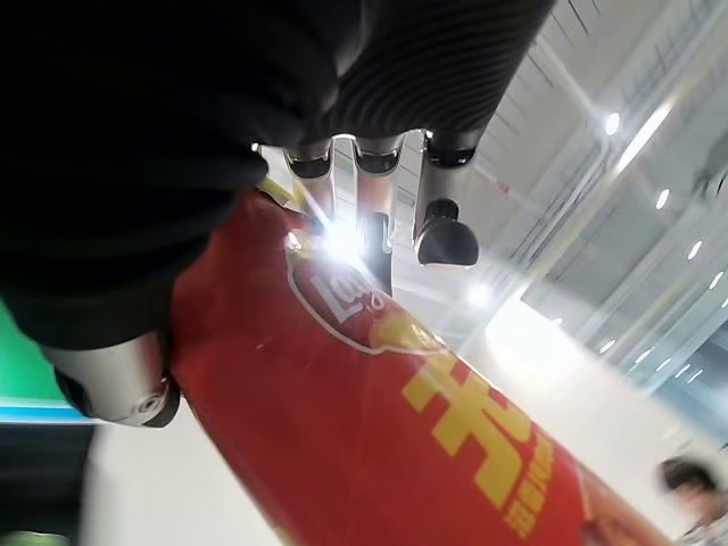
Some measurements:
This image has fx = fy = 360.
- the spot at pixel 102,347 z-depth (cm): 9.3
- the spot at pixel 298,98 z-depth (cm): 7.7
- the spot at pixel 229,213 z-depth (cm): 8.9
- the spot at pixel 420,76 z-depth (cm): 10.1
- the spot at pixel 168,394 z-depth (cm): 12.8
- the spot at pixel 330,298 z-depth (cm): 11.9
